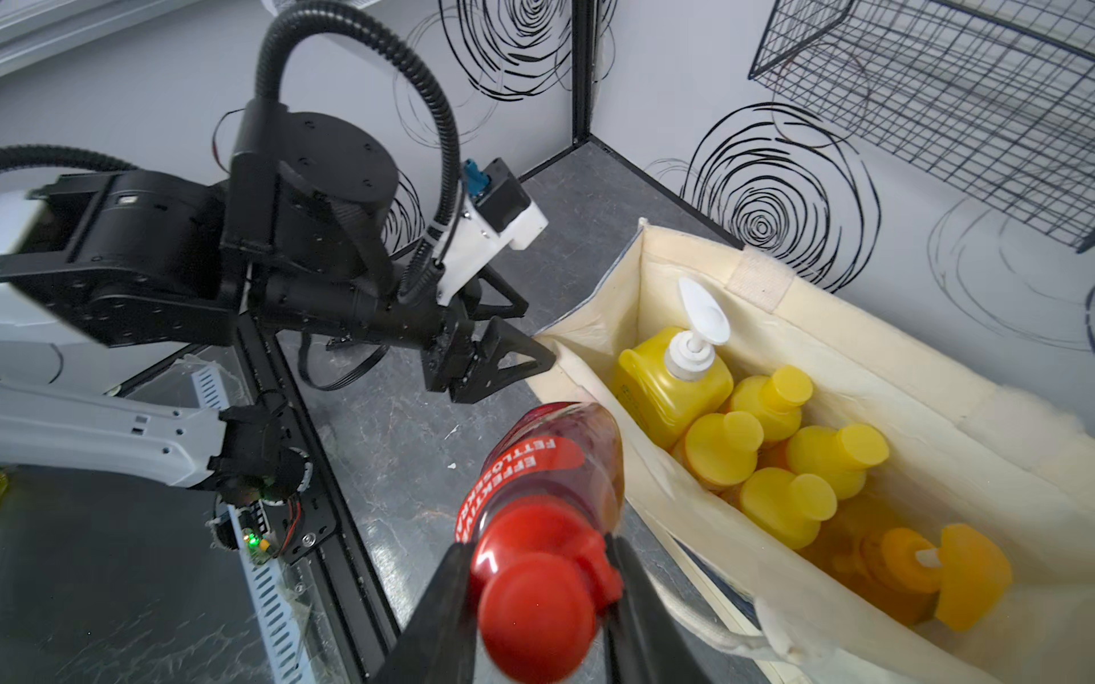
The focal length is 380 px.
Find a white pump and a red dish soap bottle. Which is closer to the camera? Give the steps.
White pump: pixel (690, 354), depth ≈ 29.7 cm
Red dish soap bottle: pixel (556, 580), depth ≈ 7.0 cm
Comparison: 7.0 < 29.7
Closer: red dish soap bottle
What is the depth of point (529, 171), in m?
0.83
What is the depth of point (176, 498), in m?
0.53
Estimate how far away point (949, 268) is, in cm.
46.8
